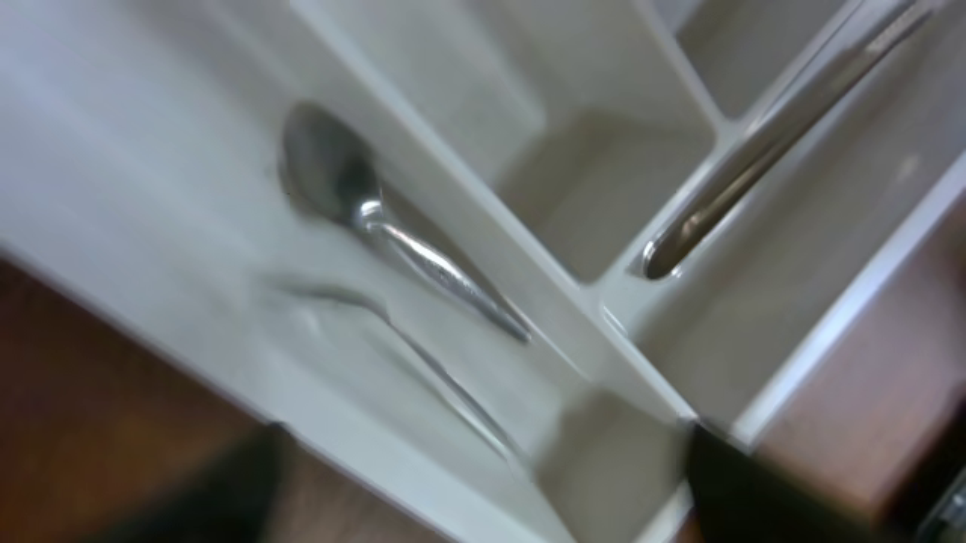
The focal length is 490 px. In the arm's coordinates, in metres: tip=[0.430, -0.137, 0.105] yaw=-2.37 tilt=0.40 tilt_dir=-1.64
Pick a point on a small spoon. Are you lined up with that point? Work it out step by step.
Small spoon: pixel (326, 159)
Going straight down, the gripper lands at: (401, 305)
Gap right in the image ≈ -0.026 m
Gap up in the image ≈ 0.058 m
Image right, in the arm's axes = (cos(yaw), sin(yaw)) = (cos(-2.37), sin(-2.37)) = (-0.717, -0.697)
Image up, in the arm's axes = (-sin(yaw), cos(yaw)) = (0.697, -0.717)
Move = gap right · image right + gap up · image up = -0.026 · (-0.717, -0.697) + 0.058 · (0.697, -0.717) = (0.059, -0.023) m
Target = tip + move = (0.430, -0.137) + (0.059, -0.023) = (0.489, -0.160) m
Distance to move = √(0.059² + (-0.023)²) = 0.063 m
Lined up (within 0.02 m)? 0.063 ≥ 0.02, so no
